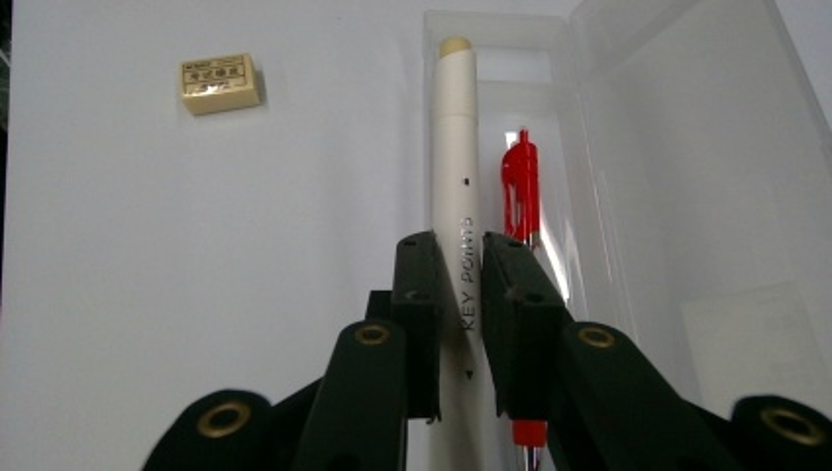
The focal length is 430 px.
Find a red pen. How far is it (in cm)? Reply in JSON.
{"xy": [519, 173], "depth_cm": 18.8}
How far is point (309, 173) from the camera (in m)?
0.19
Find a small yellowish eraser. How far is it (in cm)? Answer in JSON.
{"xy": [218, 79], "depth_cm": 19.5}
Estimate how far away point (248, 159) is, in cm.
19.5
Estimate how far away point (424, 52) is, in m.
0.21
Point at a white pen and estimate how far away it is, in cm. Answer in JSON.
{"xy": [458, 432], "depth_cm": 8.1}
